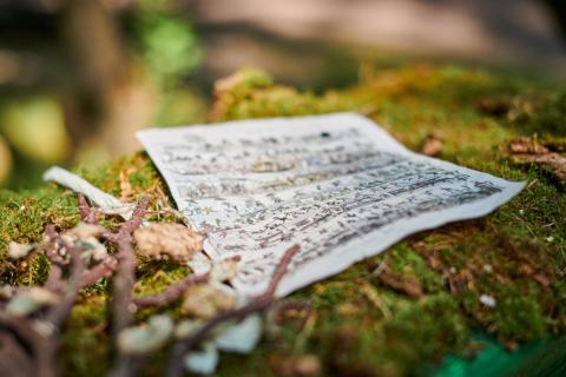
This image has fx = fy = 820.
Say the depth of the dried brown leaf at (206, 301). Reply in plain English.
35.4 cm.
